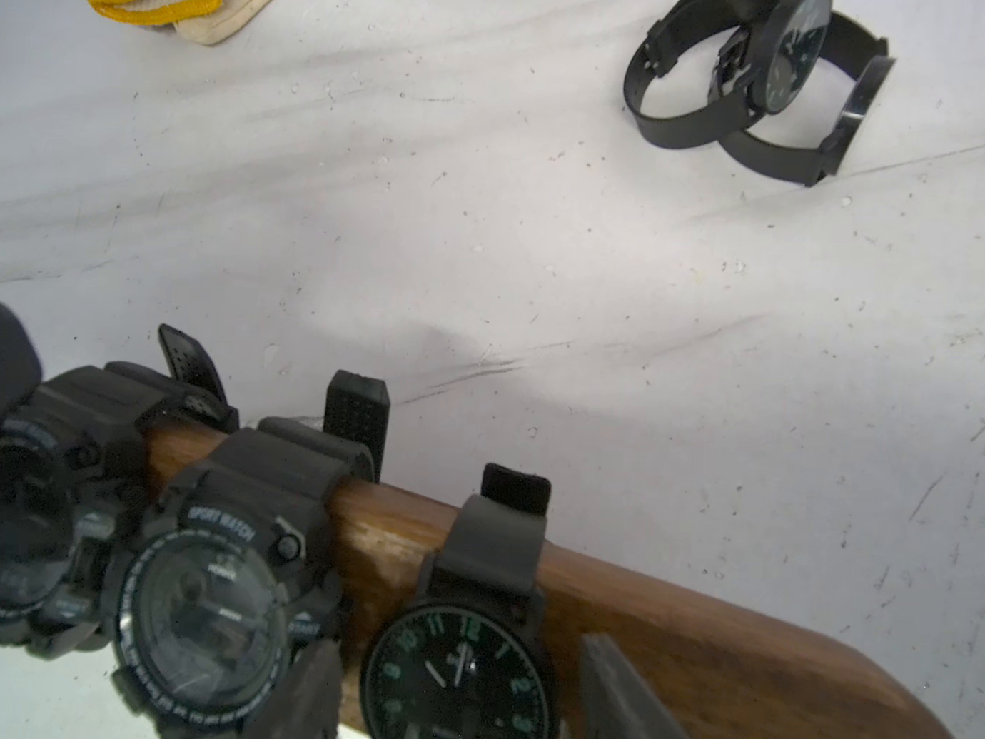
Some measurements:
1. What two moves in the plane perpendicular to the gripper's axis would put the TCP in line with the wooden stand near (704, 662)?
Just 49 mm right and 1 mm up.
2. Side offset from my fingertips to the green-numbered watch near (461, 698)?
1 mm right, more or less.
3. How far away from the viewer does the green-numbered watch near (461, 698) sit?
Roughly 95 mm.
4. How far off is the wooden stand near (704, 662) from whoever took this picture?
95 mm from the camera.
